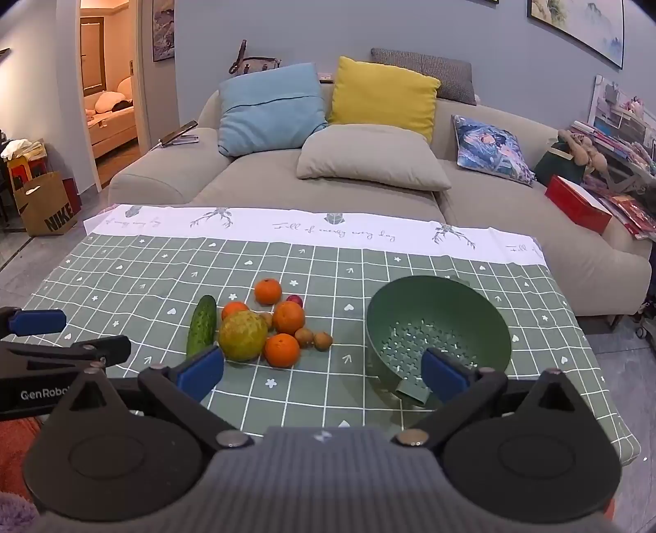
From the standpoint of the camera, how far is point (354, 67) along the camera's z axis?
41.98 inches

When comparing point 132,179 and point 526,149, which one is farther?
point 526,149

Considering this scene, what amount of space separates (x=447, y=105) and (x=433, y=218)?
2.580 feet

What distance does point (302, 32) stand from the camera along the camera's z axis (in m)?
1.145

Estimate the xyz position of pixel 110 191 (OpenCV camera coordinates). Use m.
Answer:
(-0.706, -0.282, 0.808)

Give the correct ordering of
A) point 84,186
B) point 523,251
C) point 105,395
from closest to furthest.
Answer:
point 105,395
point 523,251
point 84,186

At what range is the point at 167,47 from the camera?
184.8 cm

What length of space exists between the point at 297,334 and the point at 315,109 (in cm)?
100.2

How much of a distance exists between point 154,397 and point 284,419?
30.2 centimetres

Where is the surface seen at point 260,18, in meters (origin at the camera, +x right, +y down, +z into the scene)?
(-0.317, -1.281, 1.094)

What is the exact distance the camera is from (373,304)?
15.26 inches

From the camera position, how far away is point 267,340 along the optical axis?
0.394 metres

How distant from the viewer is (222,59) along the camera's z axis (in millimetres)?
1229

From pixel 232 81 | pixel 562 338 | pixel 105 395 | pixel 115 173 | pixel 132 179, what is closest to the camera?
pixel 105 395

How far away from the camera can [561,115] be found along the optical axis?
1.147 meters

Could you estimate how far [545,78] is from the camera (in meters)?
1.059

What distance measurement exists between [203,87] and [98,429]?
176.0cm

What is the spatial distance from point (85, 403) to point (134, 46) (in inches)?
126.92

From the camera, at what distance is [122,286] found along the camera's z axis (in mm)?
501

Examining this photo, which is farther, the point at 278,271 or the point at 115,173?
the point at 115,173

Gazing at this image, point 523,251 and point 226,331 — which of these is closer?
point 226,331

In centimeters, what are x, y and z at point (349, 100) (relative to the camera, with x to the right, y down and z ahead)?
(10.1, -71.3, 109.7)

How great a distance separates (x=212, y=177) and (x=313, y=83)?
59.7cm
